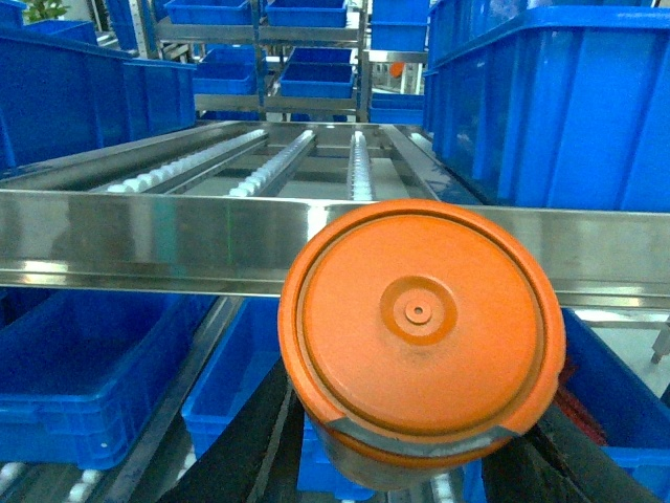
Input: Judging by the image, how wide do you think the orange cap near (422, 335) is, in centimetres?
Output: about 4.4 cm
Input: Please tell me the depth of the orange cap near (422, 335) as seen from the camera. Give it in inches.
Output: about 2.6 in
